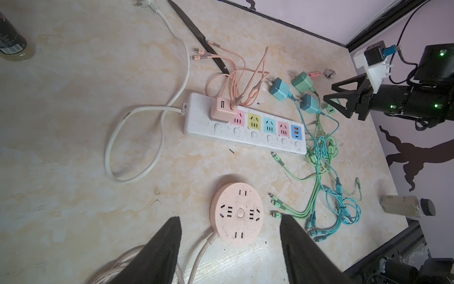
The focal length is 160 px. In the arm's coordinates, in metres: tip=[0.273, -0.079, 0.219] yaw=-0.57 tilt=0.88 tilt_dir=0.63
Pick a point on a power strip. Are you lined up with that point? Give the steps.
Power strip: pixel (259, 129)
Going straight down, the gripper lands at: (181, 205)
Offset right in the image ≈ 0.150 m
Offset up in the image ≈ 0.145 m
Image right, in the arm's axes = (cos(yaw), sin(yaw)) = (cos(-0.57), sin(-0.57)) = (0.842, -0.540)
Image up, in the arm's axes = (-sin(yaw), cos(yaw)) = (0.540, 0.842)
Move = offset right × image right + offset up × image up = 0.150 × (0.842, -0.540) + 0.145 × (0.540, 0.842) = (0.205, 0.041) m
New position = tip + move = (0.273, -0.079) + (0.205, 0.041) = (0.478, -0.038) m
Length of the move = √(0.205² + 0.041²) = 0.209 m
Lined up (within 0.02 m)? 0.209 ≥ 0.02, so no
